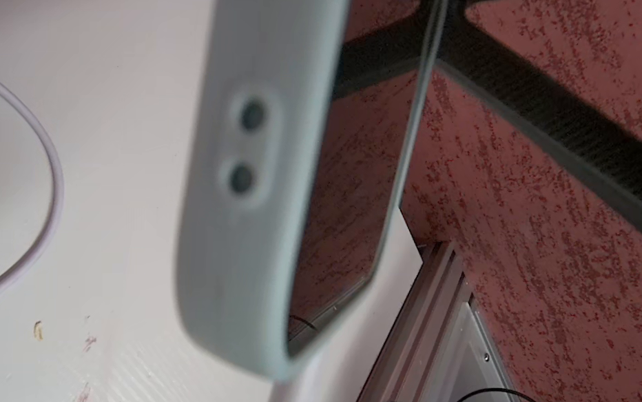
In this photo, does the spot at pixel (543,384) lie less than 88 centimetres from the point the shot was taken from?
yes
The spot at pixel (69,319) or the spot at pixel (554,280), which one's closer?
That's the spot at pixel (69,319).
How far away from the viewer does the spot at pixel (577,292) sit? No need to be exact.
It's 53 centimetres away.
